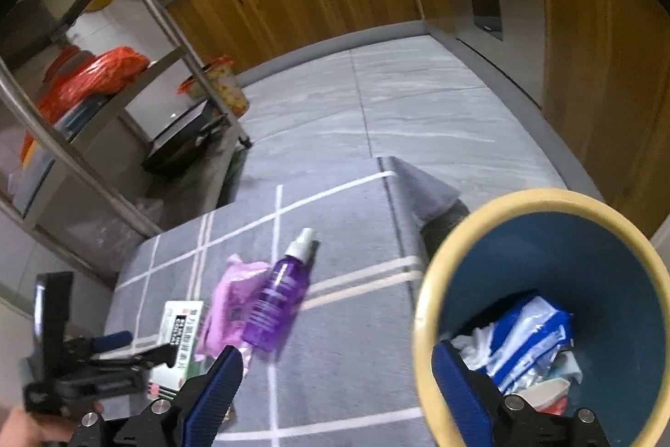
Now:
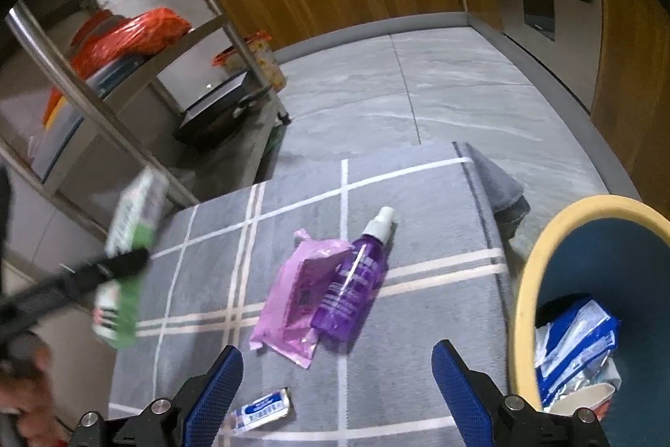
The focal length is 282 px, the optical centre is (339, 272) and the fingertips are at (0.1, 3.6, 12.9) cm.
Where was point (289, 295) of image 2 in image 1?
[221, 313]
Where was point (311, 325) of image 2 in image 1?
[242, 339]
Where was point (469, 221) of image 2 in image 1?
[385, 233]
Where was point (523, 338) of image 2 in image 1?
[421, 341]
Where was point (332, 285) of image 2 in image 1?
[257, 302]
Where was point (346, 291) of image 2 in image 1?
[269, 307]
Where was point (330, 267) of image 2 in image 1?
[255, 287]
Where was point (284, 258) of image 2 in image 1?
[219, 280]
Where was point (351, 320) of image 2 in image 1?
[275, 332]
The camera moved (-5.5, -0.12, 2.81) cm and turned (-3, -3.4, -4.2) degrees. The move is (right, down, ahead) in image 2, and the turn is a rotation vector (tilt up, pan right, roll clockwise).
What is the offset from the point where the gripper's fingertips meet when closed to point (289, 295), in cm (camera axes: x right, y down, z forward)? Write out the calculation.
Match in image 1: (221, 313)
Lens distortion: too large to triangulate
Depth ≈ 21.3 cm
Right of the camera = (x − centre x) × depth ÷ focal length = (289 − 339) × 21.3 ÷ 282 = -3.8 cm
Down from the camera = (y − centre y) × depth ÷ focal length = (295 − 272) × 21.3 ÷ 282 = 1.7 cm
Offset = (right, down, depth) − fingertips = (-3.8, 1.7, 21.3) − (0.1, 3.6, 12.9) = (-3.9, -1.9, 8.4) cm
Between the fingers? no
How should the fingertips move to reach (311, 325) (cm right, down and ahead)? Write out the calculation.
Match in image 1: (242, 339)
Lens distortion: too large to triangulate
Depth ≈ 21.8 cm
Right of the camera = (x − centre x) × depth ÷ focal length = (311 − 339) × 21.8 ÷ 282 = -2.2 cm
Down from the camera = (y − centre y) × depth ÷ focal length = (325 − 272) × 21.8 ÷ 282 = 4.1 cm
Offset = (right, down, depth) − fingertips = (-2.2, 4.1, 21.8) − (0.1, 3.6, 12.9) = (-2.3, 0.5, 8.9) cm
Between the fingers? no
